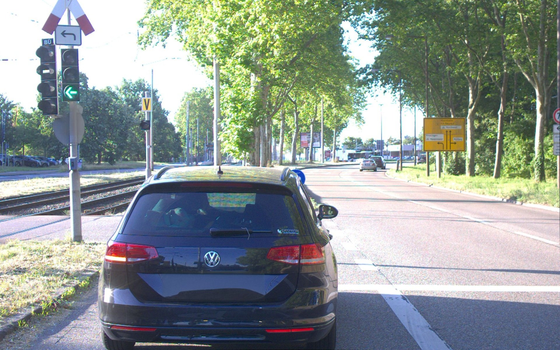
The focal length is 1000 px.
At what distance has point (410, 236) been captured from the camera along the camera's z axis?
19.8 m

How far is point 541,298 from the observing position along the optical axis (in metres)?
11.2

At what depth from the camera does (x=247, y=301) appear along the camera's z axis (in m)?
6.67

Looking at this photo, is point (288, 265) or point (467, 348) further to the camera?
point (467, 348)

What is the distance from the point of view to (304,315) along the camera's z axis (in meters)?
6.65

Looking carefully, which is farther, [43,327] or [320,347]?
[43,327]

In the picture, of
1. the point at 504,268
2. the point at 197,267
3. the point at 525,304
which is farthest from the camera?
the point at 504,268

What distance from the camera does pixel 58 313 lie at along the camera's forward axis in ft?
31.1

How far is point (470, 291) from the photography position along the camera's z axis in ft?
38.3

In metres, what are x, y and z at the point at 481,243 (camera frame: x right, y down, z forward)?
(3.72, 1.32, 18.30)

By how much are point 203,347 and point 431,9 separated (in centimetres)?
5999

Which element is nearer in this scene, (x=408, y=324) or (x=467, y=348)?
(x=467, y=348)

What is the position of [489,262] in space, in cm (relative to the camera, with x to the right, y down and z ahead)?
(316, 135, 1493)

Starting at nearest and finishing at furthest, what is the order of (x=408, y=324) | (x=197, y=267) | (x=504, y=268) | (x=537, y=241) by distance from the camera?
(x=197, y=267), (x=408, y=324), (x=504, y=268), (x=537, y=241)

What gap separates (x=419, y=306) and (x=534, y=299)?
1534mm

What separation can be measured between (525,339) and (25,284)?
540cm

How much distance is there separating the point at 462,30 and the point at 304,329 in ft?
195

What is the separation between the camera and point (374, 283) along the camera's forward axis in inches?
484

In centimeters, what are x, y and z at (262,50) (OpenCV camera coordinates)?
(-68, -501, 4186)

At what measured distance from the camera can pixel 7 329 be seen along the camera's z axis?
831cm

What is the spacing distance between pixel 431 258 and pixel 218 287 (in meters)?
9.17

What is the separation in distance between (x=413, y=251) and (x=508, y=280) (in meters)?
3.84

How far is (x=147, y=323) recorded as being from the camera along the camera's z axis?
21.9 ft
